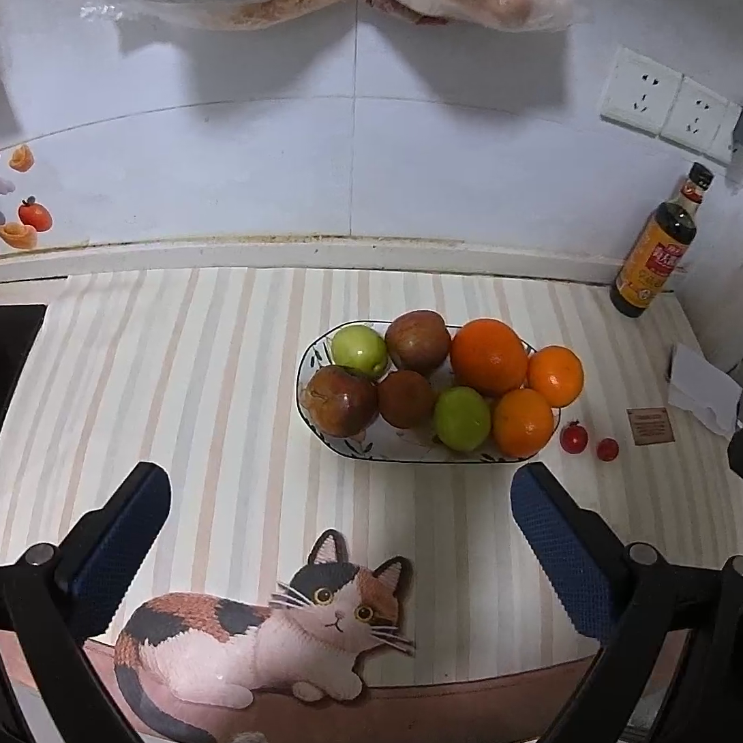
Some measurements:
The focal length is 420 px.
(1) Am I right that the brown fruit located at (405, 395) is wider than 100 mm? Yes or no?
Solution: no
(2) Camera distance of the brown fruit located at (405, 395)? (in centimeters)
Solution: 36.9 cm
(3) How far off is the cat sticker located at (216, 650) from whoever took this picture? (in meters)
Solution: 0.282 m
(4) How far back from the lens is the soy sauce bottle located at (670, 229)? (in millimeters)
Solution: 374 mm
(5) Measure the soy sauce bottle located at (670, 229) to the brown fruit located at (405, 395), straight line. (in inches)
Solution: 15.3 in
